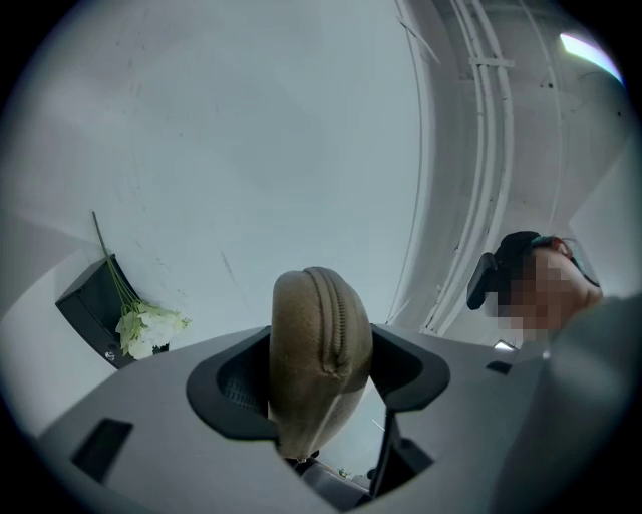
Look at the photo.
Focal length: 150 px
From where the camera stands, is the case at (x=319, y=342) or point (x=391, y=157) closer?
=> case at (x=319, y=342)
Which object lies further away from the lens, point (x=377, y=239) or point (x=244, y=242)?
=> point (x=377, y=239)
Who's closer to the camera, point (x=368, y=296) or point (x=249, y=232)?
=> point (x=249, y=232)
